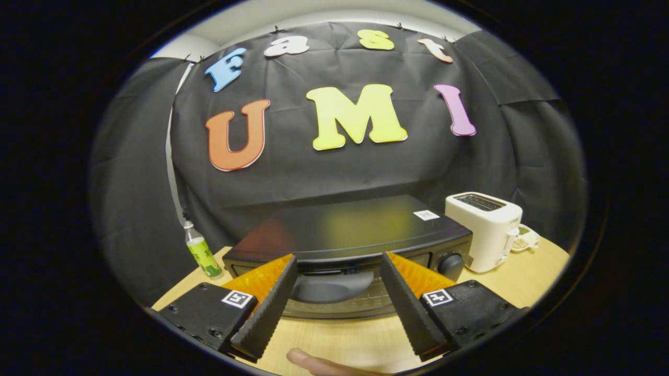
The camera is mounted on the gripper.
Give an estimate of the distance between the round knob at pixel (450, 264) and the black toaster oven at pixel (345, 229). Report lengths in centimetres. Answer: around 15.4 centimeters
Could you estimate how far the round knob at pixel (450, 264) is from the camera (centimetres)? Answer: around 16.0 centimeters
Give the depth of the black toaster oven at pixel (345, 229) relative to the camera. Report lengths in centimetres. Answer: around 23.7 centimeters
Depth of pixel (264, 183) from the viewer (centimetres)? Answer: around 56.6 centimeters
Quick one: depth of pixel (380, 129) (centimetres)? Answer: around 56.4 centimeters
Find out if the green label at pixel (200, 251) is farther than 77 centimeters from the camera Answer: nope
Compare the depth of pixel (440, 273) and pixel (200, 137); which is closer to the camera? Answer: pixel (440, 273)
